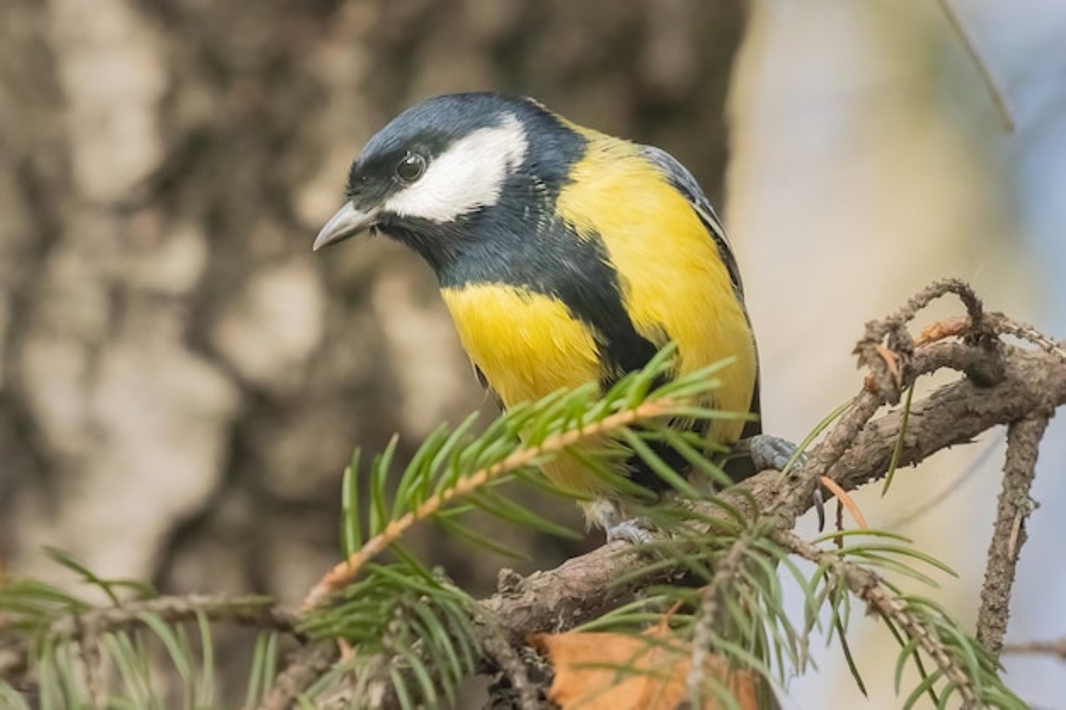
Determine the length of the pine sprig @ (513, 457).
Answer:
It's about 0.069 m long.
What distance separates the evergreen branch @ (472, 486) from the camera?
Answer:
The evergreen branch @ (472, 486) sits about 0.254 m away.
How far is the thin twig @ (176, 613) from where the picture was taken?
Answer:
Somewhere near 0.237 m.
